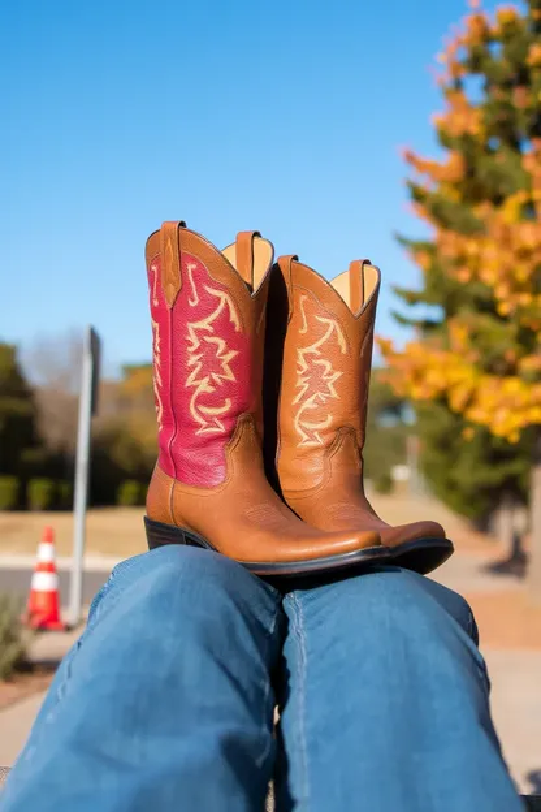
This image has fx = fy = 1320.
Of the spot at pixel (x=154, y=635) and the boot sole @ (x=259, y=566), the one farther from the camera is the boot sole @ (x=259, y=566).
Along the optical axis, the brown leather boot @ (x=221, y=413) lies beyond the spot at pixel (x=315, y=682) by 0.3 m.
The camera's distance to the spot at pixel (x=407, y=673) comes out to 1.1 m.
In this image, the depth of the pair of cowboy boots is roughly 1.5 m.
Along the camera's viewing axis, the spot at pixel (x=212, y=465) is 1.4 m out.
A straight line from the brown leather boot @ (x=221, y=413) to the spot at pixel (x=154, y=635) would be 0.4 m long.
